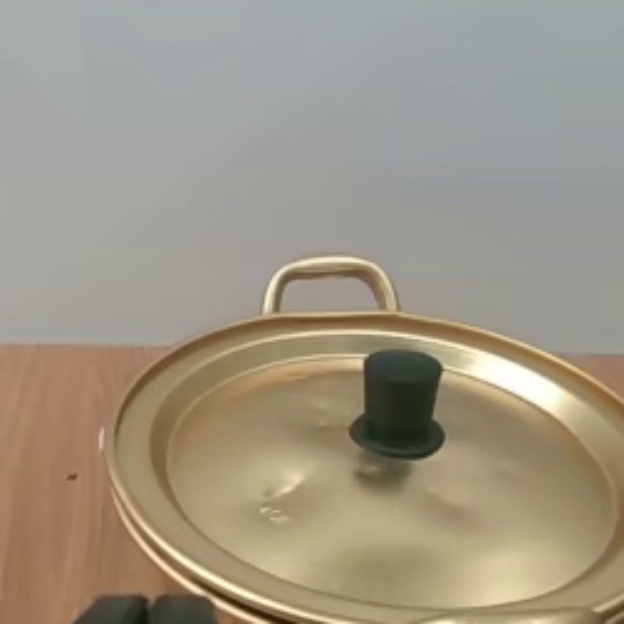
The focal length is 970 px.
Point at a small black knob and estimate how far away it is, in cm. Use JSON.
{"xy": [397, 427], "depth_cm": 27.5}
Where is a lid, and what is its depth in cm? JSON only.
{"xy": [352, 474], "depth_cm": 26.9}
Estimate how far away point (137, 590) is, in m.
0.334
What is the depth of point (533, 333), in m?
0.499
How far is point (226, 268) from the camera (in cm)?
47.2
